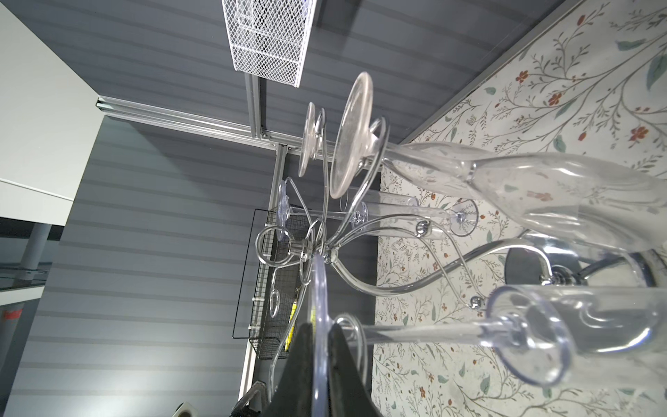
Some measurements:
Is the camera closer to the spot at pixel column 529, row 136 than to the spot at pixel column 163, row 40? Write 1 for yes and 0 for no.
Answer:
1
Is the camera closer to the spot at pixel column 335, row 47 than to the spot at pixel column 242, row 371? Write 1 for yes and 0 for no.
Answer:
1
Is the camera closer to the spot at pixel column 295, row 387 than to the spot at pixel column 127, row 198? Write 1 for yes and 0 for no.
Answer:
1
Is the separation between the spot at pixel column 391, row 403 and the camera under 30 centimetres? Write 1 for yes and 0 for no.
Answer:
0
